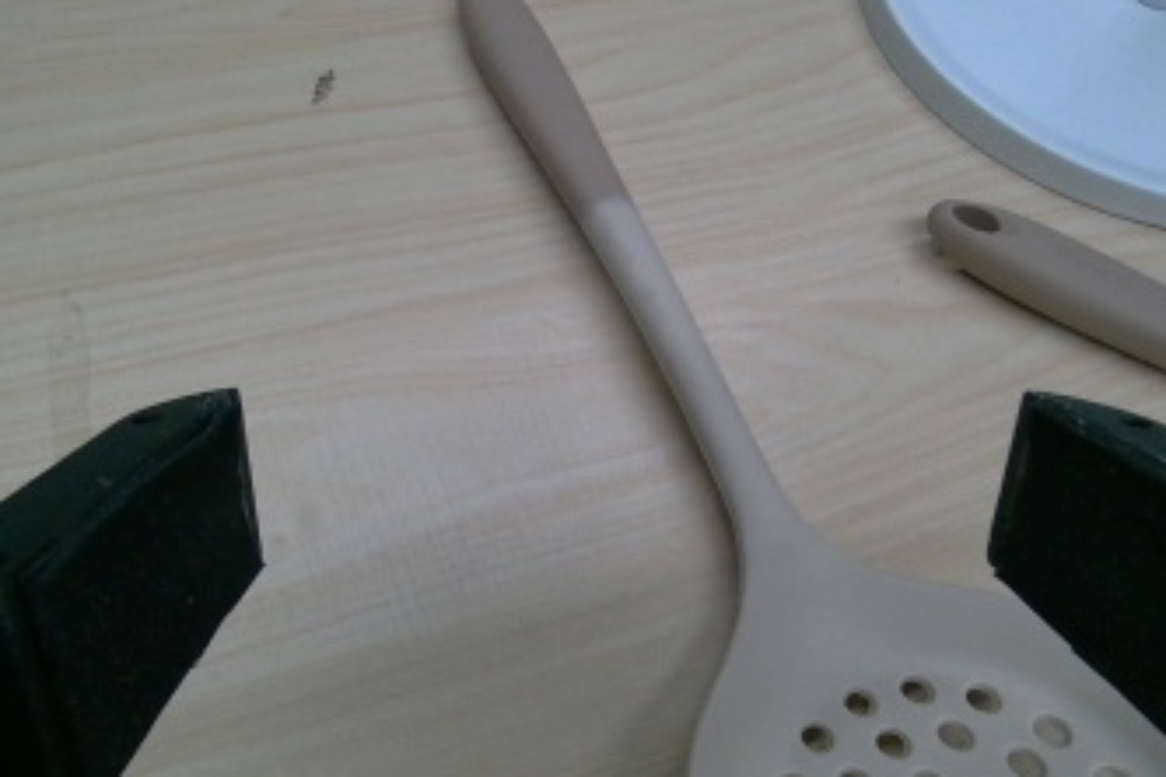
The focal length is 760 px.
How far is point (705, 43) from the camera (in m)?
0.268
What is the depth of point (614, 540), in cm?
18.6
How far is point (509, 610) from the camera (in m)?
0.177
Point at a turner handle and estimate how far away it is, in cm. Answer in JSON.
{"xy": [1038, 267], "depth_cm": 21.3}
